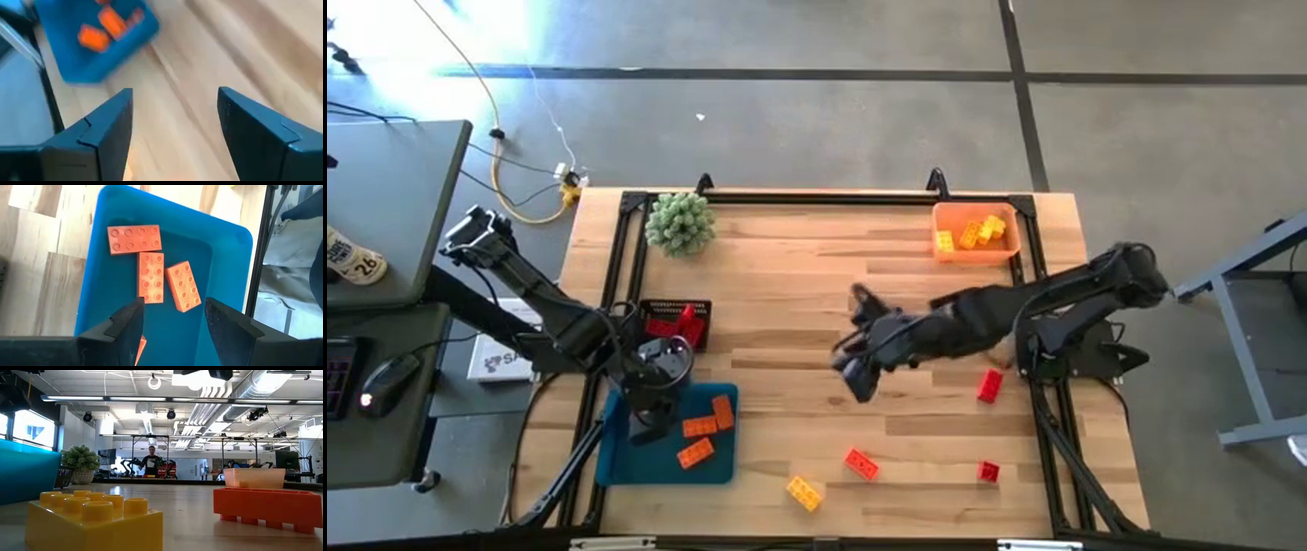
Q: which way to nudge the arm for the blue tray at x=89, y=52, left or right
Return JSON.
A: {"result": "left"}
Q: how far do the fingers have to go forward to get to the blue tray at x=89, y=52
Measure in mm. Return JSON.
A: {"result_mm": 340}
